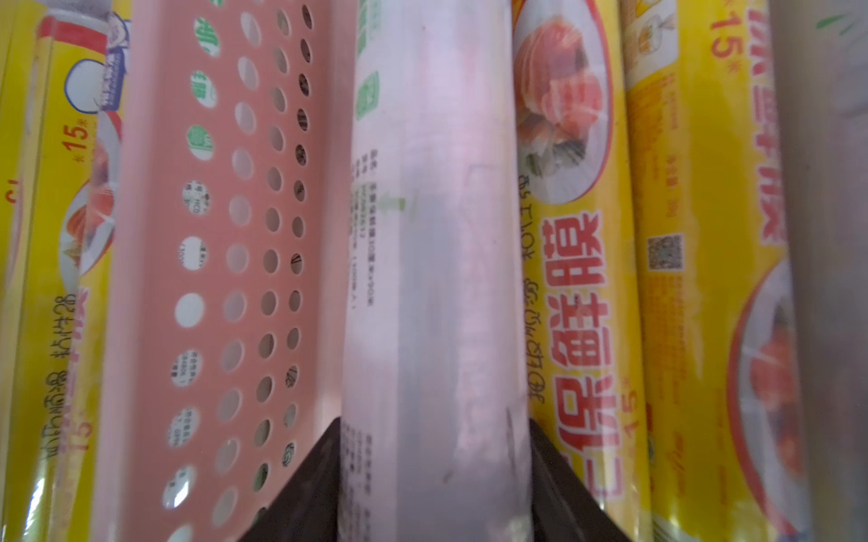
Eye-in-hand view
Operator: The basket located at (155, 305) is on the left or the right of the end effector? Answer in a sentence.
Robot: Relative to my fingers, the basket located at (155, 305) is on my left.
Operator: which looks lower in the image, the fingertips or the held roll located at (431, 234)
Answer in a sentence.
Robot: The fingertips are lower in the image.
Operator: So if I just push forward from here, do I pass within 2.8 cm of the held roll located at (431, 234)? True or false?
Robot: false
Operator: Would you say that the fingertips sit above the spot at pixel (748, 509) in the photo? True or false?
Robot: True.
